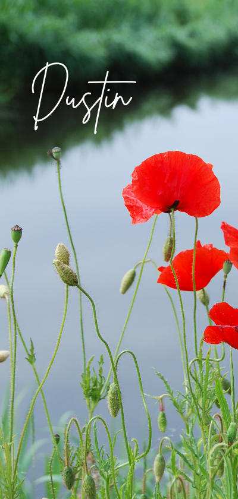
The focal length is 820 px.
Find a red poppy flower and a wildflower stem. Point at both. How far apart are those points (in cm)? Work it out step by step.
Red poppy flower: pixel (172, 186), depth ≈ 54.3 cm
Wildflower stem: pixel (77, 262), depth ≈ 67.6 cm
Gap in the image plane ≈ 8.7 cm
Depth gap = 67.6 - 54.3 = 13.3 cm
Total distance = √(gap in the image plane² + depth gap²) = √(8.7² + 13.3²) = 15.9 cm
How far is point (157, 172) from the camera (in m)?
0.544
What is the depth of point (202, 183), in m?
0.547
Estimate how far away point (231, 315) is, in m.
0.533
